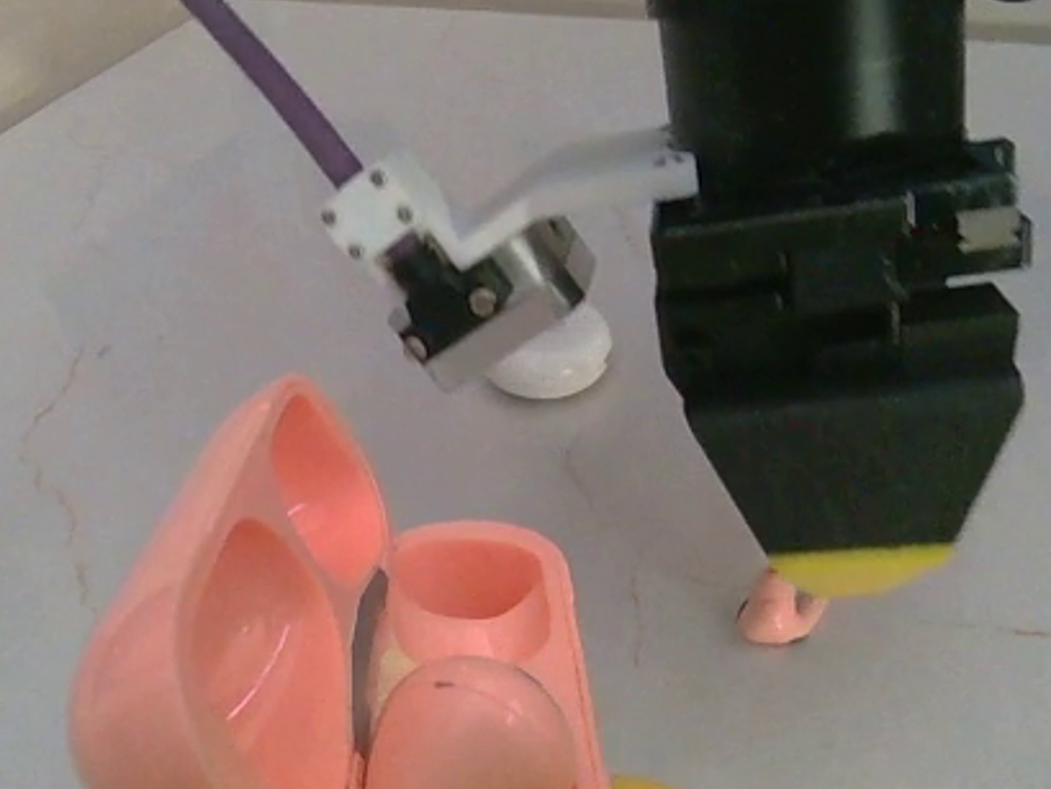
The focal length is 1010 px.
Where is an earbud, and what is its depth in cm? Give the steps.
Pixel: (468, 780)
Edges: (366, 787), (574, 787)
Span in the image = 574 - 366 = 208 px
Actual span ≈ 1.5 cm
Distance = focal length × actual span / span in the image = 1010 × 1.5 / 208 = 7.3 cm
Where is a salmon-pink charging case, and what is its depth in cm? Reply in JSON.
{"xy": [194, 741], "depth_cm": 5.9}
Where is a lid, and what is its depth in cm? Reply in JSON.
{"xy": [263, 625], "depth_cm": 7.7}
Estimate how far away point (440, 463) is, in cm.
35.5
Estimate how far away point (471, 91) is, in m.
0.59
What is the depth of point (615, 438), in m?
0.35
